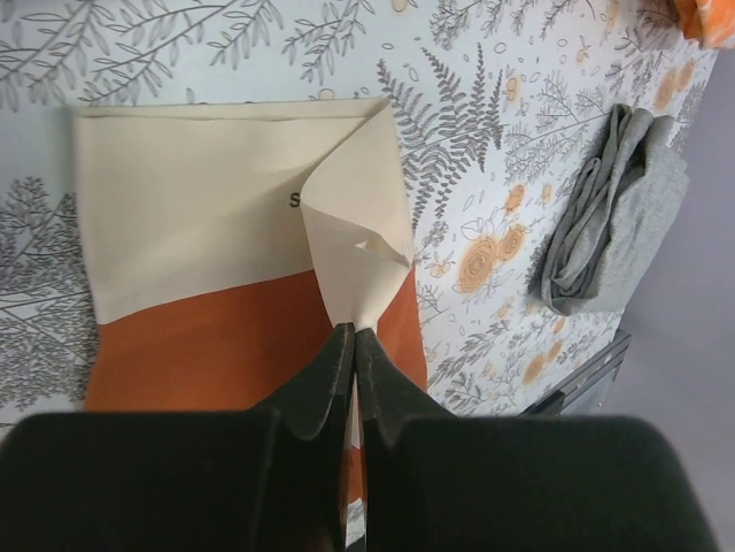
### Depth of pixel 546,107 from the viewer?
30.9 cm.

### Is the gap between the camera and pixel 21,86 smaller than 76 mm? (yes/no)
No.

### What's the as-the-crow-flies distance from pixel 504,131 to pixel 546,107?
4.6 cm.

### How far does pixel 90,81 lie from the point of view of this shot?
14.3 cm.

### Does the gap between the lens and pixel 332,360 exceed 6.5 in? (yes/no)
No.

